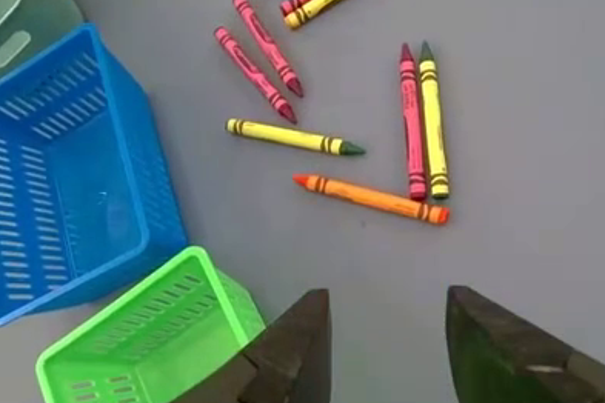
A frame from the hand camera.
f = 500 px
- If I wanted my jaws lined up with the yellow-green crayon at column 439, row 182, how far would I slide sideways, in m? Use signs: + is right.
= +0.040
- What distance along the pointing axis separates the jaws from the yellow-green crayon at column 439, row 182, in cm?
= 15.6
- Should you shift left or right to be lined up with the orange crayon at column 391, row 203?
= right
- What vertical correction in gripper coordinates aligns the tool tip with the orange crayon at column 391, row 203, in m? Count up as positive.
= -0.022
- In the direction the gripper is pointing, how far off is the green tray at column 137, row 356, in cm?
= 15.4
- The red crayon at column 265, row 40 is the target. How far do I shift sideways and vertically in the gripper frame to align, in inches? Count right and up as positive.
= [-2.3, +2.3]
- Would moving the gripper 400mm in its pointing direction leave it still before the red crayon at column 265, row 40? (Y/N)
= N
